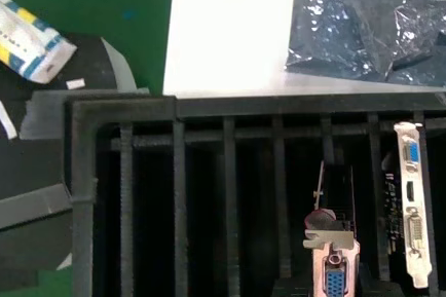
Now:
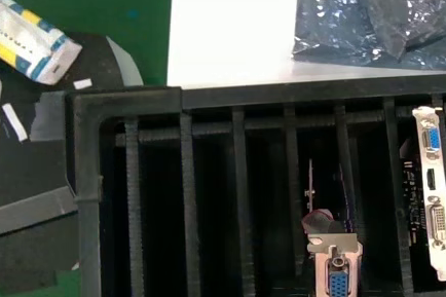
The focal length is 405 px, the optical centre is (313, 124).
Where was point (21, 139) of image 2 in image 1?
[10, 137]
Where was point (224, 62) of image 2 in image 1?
[219, 71]
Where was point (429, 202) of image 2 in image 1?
[407, 213]
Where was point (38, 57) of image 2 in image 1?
[32, 55]
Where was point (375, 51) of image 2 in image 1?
[365, 66]
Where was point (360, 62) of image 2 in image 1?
[350, 75]
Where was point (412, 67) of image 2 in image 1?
[401, 82]
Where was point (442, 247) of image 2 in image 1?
[418, 255]
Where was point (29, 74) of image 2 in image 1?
[22, 72]
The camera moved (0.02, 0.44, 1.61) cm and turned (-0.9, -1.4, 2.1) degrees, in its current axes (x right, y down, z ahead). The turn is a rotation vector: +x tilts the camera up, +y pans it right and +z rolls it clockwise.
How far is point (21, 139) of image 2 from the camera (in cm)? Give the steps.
In image 1: (10, 137)
Lens distortion: too large to triangulate
Estimated depth ~ 83.8 cm
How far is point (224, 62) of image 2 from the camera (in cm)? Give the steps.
In image 1: (219, 71)
Lens distortion: small
With the camera's turn undone = (219, 71) rotated by (0.9, 1.4, -2.1) degrees = (227, 68)
Disparity in y = 68 - 62 = 6 px, too small to triangulate
Estimated depth ~ 43.3 cm
